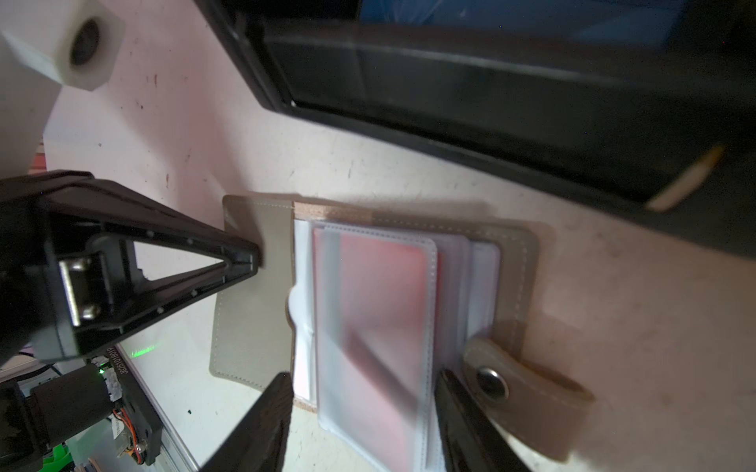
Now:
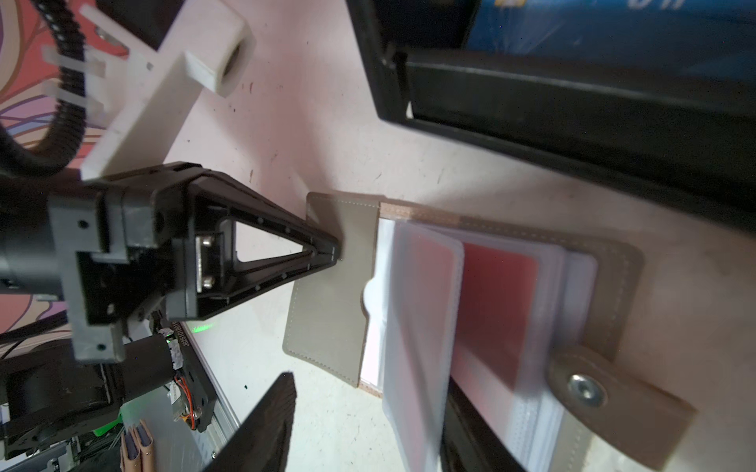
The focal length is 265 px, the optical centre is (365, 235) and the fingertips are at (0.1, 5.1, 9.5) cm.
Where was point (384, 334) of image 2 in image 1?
[311, 345]
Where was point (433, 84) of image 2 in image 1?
[300, 63]
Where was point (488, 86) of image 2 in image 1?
[348, 61]
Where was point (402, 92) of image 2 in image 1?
[269, 74]
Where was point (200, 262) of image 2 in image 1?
[71, 290]
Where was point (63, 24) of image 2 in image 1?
out of view
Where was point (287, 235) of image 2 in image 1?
[191, 247]
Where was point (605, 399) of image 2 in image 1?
[506, 393]
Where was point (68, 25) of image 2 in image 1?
out of view
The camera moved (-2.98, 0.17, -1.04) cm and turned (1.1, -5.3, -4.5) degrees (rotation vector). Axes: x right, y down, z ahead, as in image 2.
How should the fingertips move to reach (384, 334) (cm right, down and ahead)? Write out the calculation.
Match in image 1: (311, 345)
Lens distortion: small
With the camera's turn undone = (311, 345) rotated by (-1.1, 5.3, 4.5) degrees = (327, 346)
Disparity in x = 327 - 384 = -57 px
Pixels from centre = 327 - 365 = -38 px
Depth = (focal length * move right - pixels from centre * move ahead) / disparity = (265 * (-2.98) - (-38) * (-1.04)) / (-57) = (-789.7 - 39.52) / (-57) = -829.22 / (-57) = 14.5 cm
Right of the camera ~ 1.1 cm
Down from the camera ~ 5.1 cm
Offset = (right, down, depth) - fingertips = (1.1, 5.1, 14.5) - (0.1, 5.1, 9.5) = (1.0, 0.0, 5.0) cm
Between the fingers? no
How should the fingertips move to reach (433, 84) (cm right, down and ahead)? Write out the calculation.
Match in image 1: (300, 63)
Lens distortion: small
With the camera's turn undone = (300, 63) rotated by (-1.1, 5.3, 4.5) degrees = (339, 69)
Disparity in x = 339 - 433 = -94 px
Pixels from centre = 339 - 365 = -26 px
Depth = (focal length * move right - pixels from centre * move ahead) / disparity = (265 * (-2.98) - (-26) * (-1.04)) / (-94) = (-789.7 - 27.04) / (-94) = -816.74 / (-94) = 8.7 cm
Right of the camera ~ 2.2 cm
Down from the camera ~ -4.6 cm
Offset = (right, down, depth) - fingertips = (2.2, -4.6, 8.7) - (0.1, 5.1, 9.5) = (2.1, -9.7, -0.8) cm
Between the fingers? no
